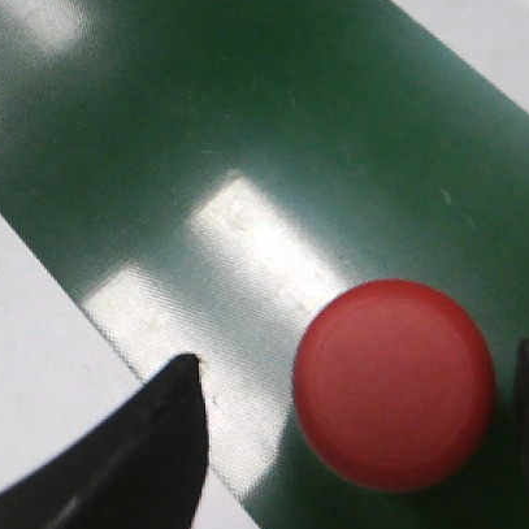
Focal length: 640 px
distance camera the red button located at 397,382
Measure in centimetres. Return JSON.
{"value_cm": 11.8}
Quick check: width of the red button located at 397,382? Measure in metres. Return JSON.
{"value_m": 0.038}
